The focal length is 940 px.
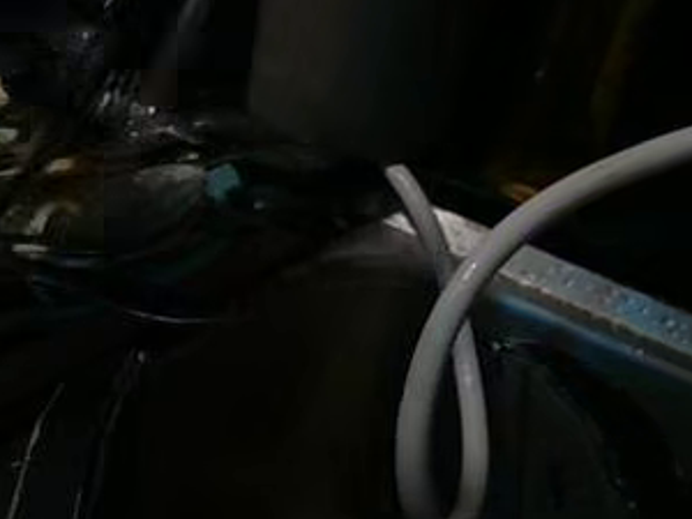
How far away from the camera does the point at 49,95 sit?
393 millimetres

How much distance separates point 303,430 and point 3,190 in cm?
20.3

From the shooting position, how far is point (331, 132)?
1.556 ft

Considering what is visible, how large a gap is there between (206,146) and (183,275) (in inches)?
3.86

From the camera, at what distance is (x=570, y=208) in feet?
1.074

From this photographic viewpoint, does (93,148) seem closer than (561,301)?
Yes

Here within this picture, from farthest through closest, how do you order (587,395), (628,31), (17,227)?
(628,31) > (17,227) > (587,395)

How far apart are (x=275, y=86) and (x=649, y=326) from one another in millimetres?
216

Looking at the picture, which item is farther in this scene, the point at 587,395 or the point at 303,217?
the point at 303,217

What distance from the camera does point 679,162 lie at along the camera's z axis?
1.072 feet

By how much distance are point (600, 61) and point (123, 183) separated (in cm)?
23.4

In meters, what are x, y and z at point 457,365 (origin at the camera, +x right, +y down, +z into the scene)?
(0.052, 0.049, 0.443)

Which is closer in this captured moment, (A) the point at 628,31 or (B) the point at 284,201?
(B) the point at 284,201

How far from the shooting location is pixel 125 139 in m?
0.382

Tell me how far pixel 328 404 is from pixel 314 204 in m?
0.111

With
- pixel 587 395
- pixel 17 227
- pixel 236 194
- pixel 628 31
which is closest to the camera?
pixel 587 395

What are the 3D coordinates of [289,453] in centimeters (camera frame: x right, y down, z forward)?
(-2.9, 9.7, 47.0)

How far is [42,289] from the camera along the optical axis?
10.90 inches

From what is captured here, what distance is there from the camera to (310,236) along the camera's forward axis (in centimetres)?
38.5

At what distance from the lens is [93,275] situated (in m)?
0.293

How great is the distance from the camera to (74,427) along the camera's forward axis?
8.4 centimetres

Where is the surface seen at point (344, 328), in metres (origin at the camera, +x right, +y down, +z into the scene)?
(-0.001, 0.033, 0.453)
